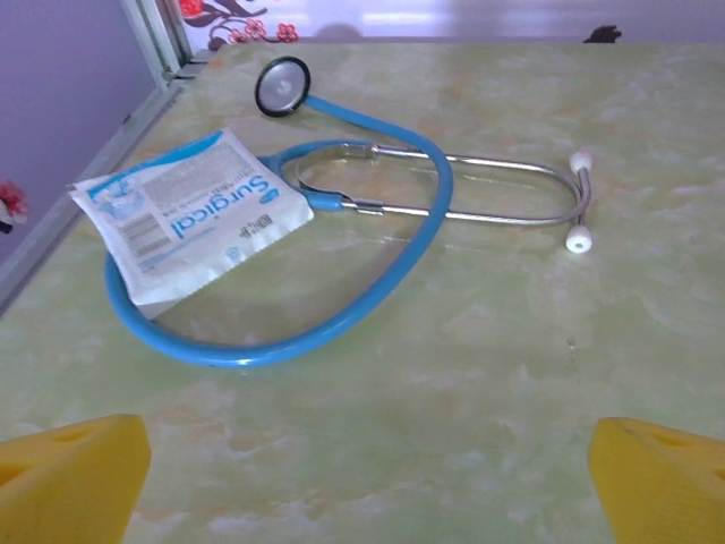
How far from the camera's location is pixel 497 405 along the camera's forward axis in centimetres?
17.4

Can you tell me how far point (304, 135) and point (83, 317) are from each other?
0.578 feet

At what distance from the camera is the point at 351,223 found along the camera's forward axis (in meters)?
0.245

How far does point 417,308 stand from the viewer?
0.206 m

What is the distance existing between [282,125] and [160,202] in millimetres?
112

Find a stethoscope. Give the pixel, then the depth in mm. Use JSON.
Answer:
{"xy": [244, 357], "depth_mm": 187}

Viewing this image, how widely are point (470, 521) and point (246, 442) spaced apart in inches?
3.40

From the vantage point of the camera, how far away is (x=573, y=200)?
244 mm

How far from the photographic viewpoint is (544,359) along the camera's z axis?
0.185 metres

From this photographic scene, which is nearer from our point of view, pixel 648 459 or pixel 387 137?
pixel 648 459

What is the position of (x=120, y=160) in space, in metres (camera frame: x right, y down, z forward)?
(-0.185, -0.085, 0.338)

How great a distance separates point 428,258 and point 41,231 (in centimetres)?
27.7

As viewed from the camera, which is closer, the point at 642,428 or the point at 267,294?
the point at 642,428

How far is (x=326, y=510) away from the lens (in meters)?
0.154

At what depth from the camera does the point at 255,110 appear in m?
0.333

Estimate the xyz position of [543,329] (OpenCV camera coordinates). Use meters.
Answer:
(0.079, 0.025, 0.194)

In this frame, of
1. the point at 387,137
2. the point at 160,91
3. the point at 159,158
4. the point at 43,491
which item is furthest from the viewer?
the point at 160,91

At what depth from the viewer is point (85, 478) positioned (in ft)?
0.239
